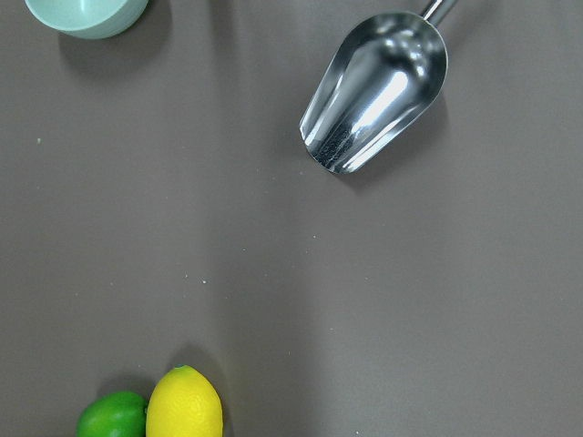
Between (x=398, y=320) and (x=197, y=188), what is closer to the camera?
(x=398, y=320)

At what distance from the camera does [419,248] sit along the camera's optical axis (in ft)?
1.278

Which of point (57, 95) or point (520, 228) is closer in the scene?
point (520, 228)

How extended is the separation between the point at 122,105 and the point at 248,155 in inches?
6.00

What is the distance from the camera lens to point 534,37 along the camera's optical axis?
1.272 feet

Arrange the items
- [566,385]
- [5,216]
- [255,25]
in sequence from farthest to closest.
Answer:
[5,216], [255,25], [566,385]

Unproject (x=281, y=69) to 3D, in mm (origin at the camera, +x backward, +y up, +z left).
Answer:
(-427, 150, 12)

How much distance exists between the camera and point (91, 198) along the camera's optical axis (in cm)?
45.0

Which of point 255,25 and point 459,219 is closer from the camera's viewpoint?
point 459,219

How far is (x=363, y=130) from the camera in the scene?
0.385 metres

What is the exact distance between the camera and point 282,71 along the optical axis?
0.426 meters

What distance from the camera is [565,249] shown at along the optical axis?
1.211 feet

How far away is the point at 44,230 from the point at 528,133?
0.498 m

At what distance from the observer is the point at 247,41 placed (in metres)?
0.435

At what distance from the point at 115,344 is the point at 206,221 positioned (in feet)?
0.518

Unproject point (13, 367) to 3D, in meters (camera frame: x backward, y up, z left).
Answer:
(-0.450, -0.161, 0.300)

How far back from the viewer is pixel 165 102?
1.459 ft

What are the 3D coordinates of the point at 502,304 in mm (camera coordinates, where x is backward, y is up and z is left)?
(-374, -78, -186)

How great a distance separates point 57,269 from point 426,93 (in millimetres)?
412

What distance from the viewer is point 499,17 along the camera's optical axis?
1.294ft

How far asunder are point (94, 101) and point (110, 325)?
24.1 cm

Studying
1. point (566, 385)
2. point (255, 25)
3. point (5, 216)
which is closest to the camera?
point (566, 385)

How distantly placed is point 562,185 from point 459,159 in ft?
0.297
